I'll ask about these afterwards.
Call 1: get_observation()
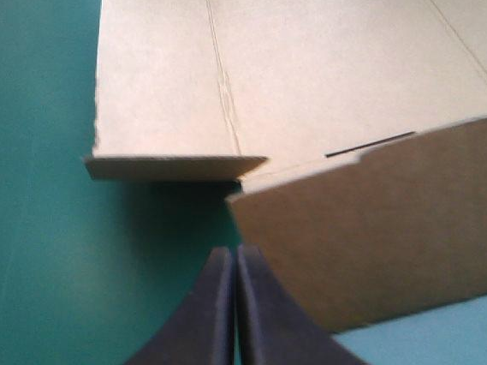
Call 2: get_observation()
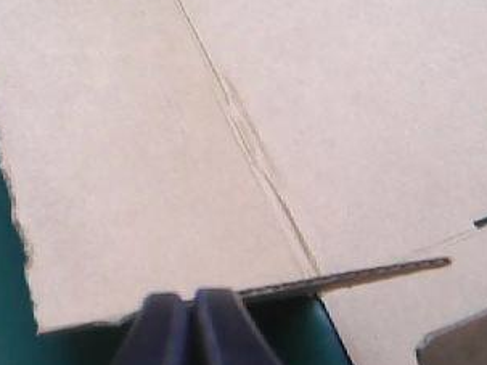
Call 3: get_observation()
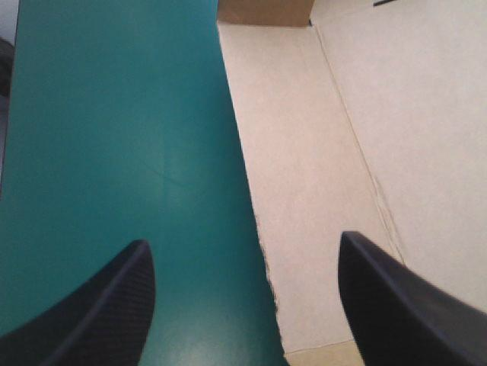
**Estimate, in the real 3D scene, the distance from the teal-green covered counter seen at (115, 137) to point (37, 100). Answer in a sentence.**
They're about 130 millimetres apart.

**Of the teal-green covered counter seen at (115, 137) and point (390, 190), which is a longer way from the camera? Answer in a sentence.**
The teal-green covered counter seen at (115, 137) lies farther out.

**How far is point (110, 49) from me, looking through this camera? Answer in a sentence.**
It's about 444 millimetres away.

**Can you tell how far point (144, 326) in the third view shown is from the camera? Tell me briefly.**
Somewhere near 108 millimetres.

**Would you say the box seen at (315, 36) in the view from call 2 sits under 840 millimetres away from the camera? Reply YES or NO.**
YES

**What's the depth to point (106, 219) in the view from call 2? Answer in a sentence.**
It's 270 millimetres away.

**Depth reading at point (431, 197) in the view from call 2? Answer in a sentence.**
The depth is 295 millimetres.

